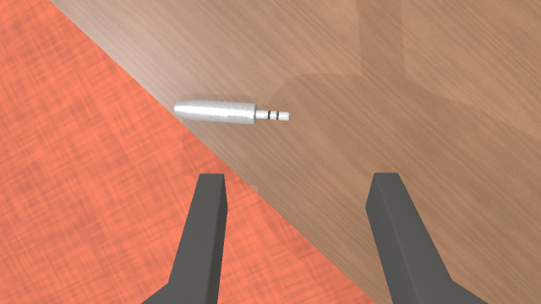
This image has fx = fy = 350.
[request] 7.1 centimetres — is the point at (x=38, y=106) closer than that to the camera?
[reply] No
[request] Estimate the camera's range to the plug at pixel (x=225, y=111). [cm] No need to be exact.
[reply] It's roughly 14 centimetres from the lens.
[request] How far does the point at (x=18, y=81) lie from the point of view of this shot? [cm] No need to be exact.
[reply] Estimated at 16 centimetres.
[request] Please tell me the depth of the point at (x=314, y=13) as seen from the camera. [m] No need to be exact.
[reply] The camera is 0.14 metres from the point at (x=314, y=13).
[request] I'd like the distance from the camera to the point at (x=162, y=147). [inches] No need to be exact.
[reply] The camera is 6 inches from the point at (x=162, y=147).
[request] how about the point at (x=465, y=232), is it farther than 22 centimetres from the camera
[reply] No
